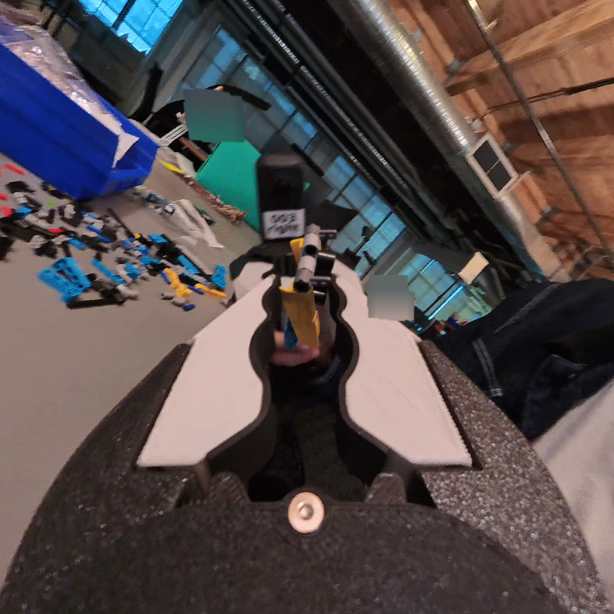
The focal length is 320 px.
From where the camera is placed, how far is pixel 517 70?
3059mm

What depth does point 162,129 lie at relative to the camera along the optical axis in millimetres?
2605

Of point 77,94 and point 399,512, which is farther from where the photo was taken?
point 77,94

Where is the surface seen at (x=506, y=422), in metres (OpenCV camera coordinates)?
(0.045, 0.026, 0.070)

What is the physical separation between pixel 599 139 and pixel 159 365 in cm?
450.2

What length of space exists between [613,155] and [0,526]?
4.37m

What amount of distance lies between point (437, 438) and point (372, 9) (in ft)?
13.00

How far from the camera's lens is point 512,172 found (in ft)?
11.78

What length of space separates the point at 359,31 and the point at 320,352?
12.953ft

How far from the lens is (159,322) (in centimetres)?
32.4

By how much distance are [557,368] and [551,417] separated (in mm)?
48

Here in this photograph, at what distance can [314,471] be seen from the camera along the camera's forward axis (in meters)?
0.27

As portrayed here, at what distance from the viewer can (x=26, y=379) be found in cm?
18.4

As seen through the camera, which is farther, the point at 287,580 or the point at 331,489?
the point at 331,489

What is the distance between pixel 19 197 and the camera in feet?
1.03

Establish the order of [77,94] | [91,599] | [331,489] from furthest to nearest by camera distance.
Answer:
[77,94], [331,489], [91,599]

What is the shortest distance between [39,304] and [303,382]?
25.2 centimetres

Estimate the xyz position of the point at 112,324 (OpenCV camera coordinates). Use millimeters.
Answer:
(-167, 15, 273)

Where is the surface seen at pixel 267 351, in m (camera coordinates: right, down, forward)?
(-0.013, 0.015, 0.107)

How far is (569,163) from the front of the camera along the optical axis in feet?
11.06

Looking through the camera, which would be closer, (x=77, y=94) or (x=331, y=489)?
(x=331, y=489)

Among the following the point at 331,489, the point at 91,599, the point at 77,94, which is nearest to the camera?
the point at 91,599

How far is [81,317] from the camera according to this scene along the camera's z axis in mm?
253
